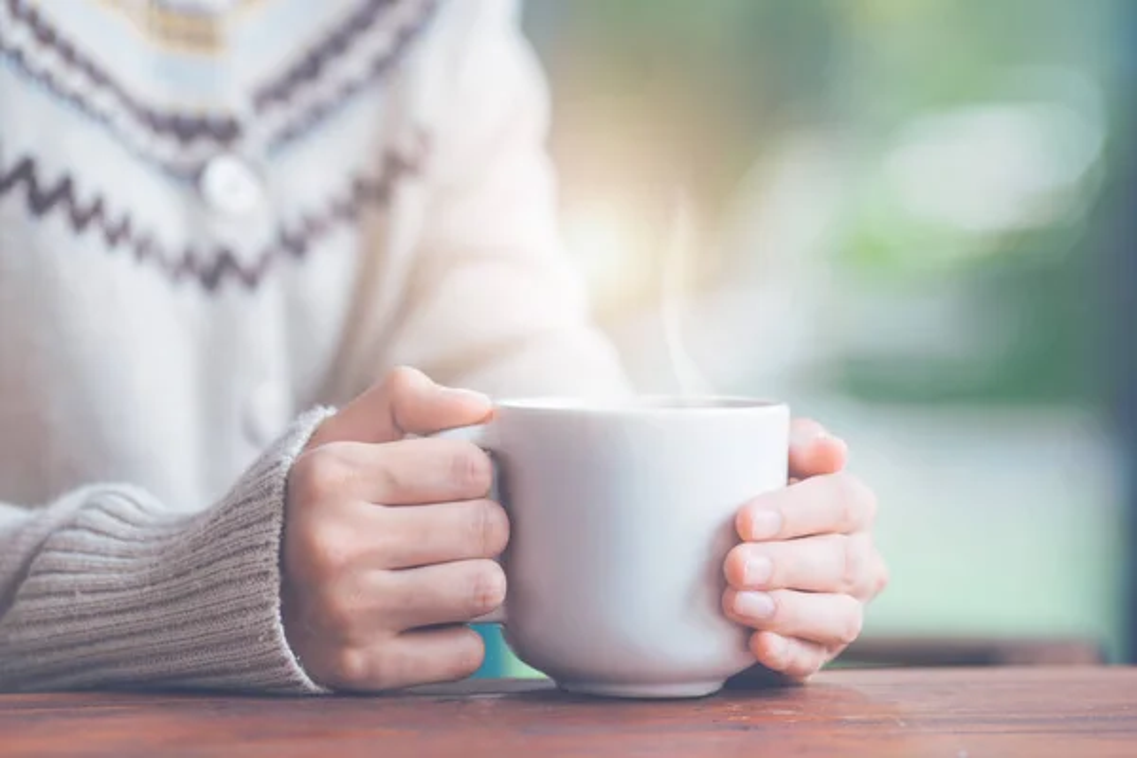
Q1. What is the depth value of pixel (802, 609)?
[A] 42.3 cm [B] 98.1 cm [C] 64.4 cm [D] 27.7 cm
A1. [C]

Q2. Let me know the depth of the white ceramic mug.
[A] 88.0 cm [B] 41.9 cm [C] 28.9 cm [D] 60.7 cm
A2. [D]

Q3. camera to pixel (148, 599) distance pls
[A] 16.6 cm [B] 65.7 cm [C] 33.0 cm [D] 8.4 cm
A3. [B]

